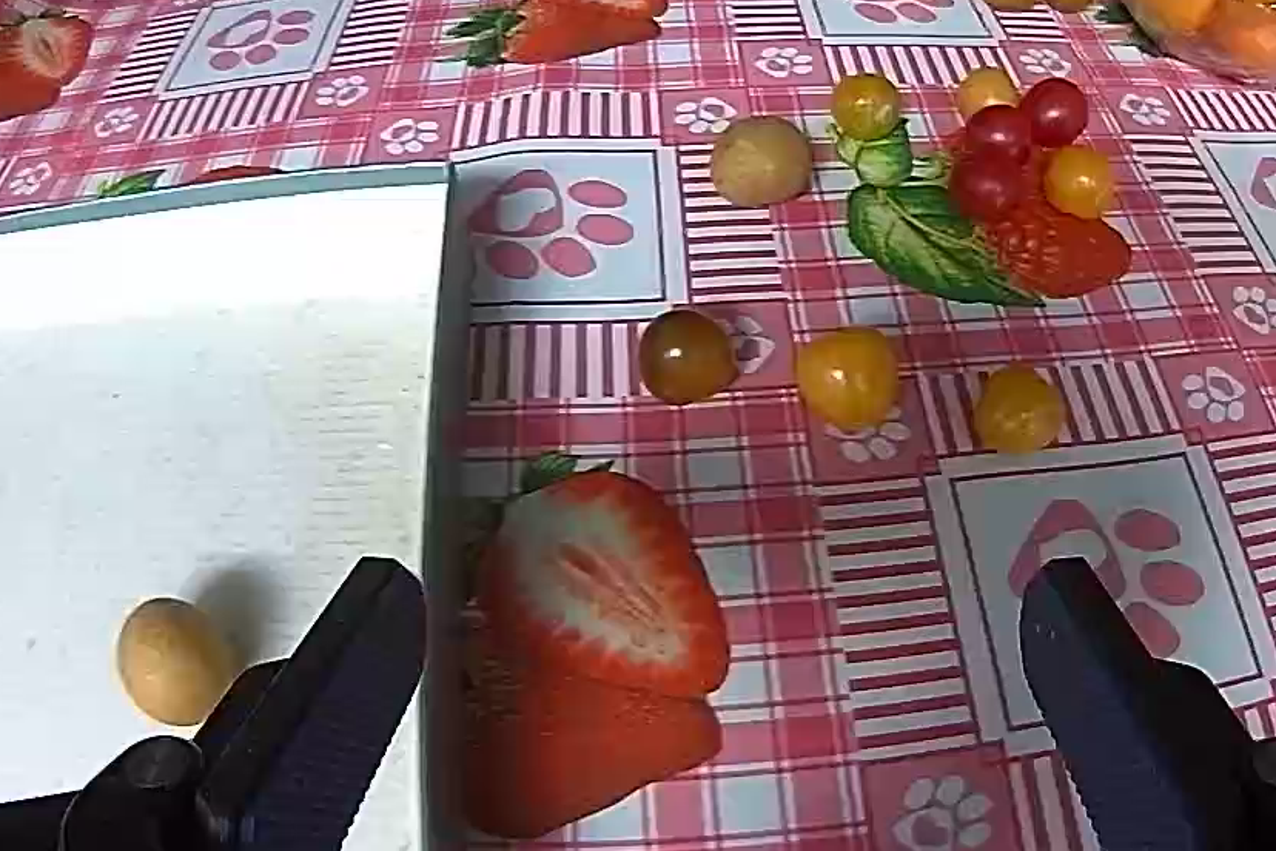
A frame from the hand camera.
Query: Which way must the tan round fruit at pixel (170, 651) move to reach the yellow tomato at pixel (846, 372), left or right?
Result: right
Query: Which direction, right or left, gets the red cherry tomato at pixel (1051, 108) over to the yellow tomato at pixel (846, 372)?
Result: left
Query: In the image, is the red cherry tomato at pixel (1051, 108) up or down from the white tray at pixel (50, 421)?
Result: up
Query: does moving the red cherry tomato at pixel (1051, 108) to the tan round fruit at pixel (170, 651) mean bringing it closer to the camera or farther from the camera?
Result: closer
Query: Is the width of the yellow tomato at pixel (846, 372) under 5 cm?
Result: Yes.
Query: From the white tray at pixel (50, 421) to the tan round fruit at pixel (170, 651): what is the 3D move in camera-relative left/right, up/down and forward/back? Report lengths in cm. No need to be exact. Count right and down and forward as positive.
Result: +8, +4, -6
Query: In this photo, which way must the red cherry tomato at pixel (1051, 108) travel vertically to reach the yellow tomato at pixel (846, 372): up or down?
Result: down
